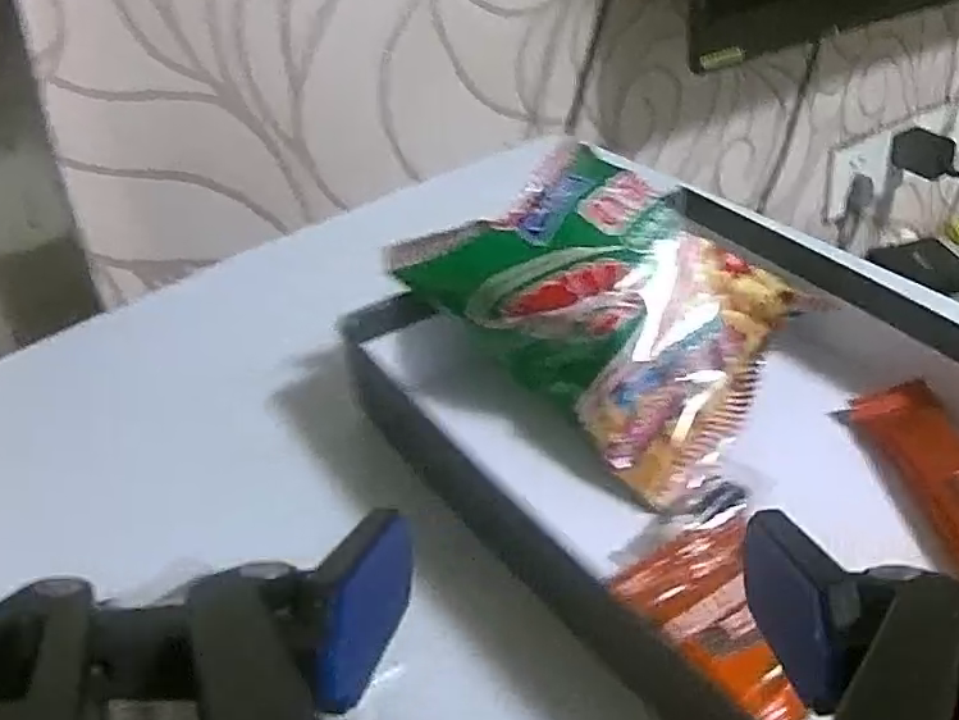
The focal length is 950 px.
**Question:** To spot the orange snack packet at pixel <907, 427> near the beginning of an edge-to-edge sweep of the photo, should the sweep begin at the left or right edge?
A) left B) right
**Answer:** B

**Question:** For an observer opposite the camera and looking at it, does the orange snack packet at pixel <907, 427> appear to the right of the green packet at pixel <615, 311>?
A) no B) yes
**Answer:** A

